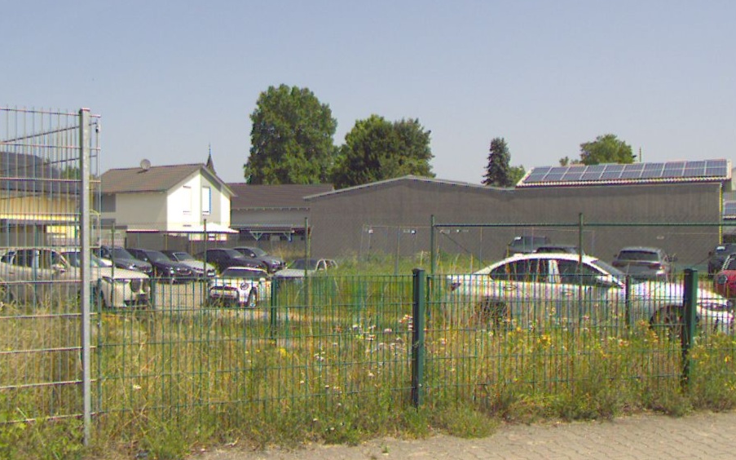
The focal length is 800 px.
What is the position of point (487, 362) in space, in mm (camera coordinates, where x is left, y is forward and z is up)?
(-968, 6912, -1063)

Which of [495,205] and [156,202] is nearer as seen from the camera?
[495,205]

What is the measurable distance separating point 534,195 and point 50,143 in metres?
43.7

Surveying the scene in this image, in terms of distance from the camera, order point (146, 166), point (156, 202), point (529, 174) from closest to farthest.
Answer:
1. point (529, 174)
2. point (156, 202)
3. point (146, 166)

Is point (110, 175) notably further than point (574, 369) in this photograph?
Yes

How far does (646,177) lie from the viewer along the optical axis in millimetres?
44859

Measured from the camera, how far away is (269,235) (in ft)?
192

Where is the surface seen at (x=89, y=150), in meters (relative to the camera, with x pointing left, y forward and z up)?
(1.73, 4.79, 0.48)

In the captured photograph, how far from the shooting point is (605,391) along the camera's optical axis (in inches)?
259

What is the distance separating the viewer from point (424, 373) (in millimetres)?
6287

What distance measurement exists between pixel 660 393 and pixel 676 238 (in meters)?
39.9

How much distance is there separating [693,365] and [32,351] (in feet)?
16.9

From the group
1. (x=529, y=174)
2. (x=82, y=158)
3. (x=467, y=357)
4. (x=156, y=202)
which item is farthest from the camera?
(x=156, y=202)

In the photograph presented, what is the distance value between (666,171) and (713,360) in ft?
131

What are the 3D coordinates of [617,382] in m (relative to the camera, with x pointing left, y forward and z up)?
(-1.94, 6.75, -1.17)

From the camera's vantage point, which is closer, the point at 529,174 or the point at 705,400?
the point at 705,400

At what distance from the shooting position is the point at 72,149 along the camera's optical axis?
188 inches

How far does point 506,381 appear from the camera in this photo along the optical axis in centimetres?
635

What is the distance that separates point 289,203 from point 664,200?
40423 mm

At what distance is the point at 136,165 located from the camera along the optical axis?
64798 millimetres

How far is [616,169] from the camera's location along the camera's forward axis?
46306 mm

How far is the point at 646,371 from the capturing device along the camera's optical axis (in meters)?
7.38

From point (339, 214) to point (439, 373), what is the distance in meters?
45.1
